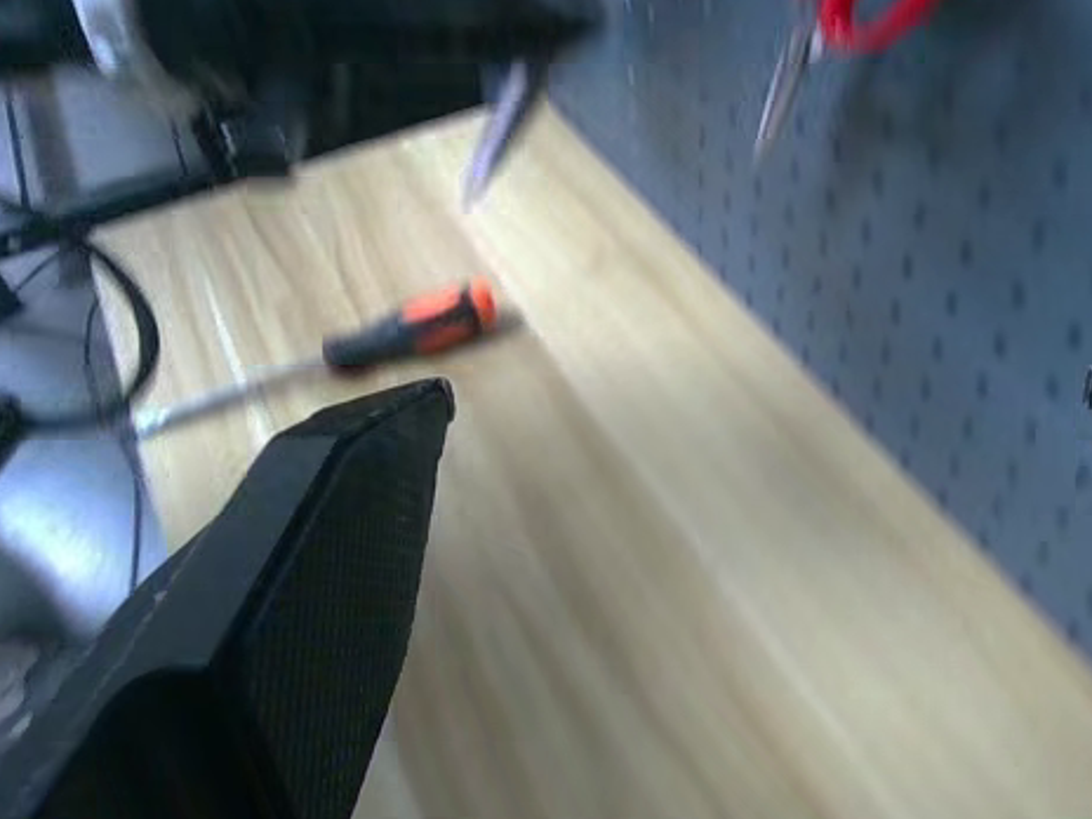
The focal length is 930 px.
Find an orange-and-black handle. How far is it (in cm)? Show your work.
Location: (441, 321)
Edge pixels: (326, 357), (494, 304)
Apparent size = sqrt((494 - 326)^2 + (357 - 304)^2) = 176 px
Real size ≈ 8.7 cm
Distance = focal length * real size / apparent size = 930 * 8.7 / 176 = 46.0 cm
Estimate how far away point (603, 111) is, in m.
0.565
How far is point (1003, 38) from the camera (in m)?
0.265
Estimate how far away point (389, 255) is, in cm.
53.0
